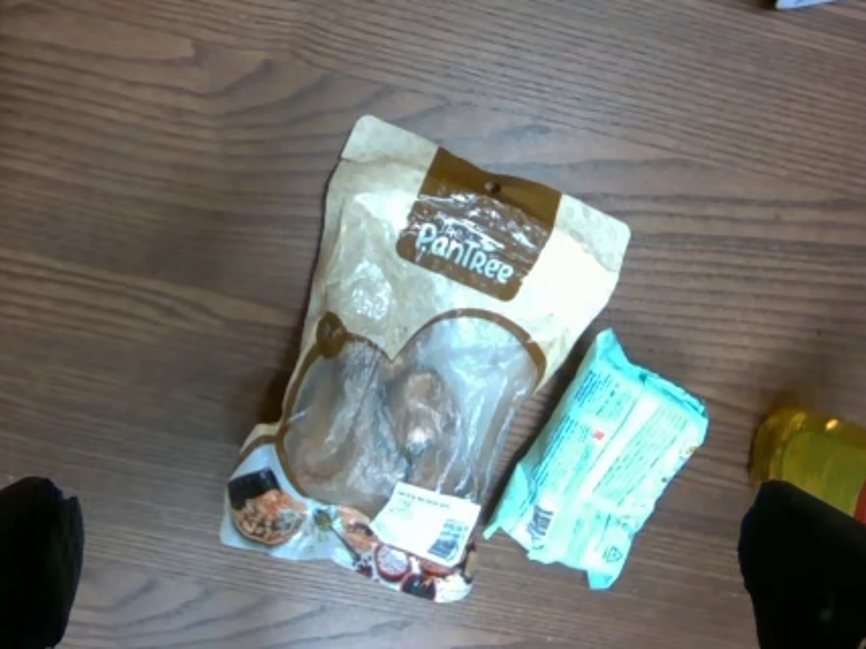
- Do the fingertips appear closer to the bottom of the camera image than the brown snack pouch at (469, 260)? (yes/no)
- Yes.
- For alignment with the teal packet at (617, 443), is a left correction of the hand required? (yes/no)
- No
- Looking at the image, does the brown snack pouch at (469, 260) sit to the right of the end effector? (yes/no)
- Yes
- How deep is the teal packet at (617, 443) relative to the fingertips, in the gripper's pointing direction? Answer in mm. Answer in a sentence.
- Measured along the approach axis, the fingertips are short of the teal packet at (617, 443) by 198 mm.
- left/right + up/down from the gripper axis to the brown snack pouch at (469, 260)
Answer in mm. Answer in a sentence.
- The in-plane displacement from the gripper axis to the brown snack pouch at (469, 260) amounts to 41 mm right and 64 mm down.
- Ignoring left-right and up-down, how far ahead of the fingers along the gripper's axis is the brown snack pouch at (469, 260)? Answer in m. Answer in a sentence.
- Counting only the direction the gripper points, the brown snack pouch at (469, 260) is ahead of the jaw tips by 0.238 m.
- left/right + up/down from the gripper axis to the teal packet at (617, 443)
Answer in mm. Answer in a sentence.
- To center the teal packet at (617, 443) on the tool axis, the gripper moves 118 mm right and 149 mm down.
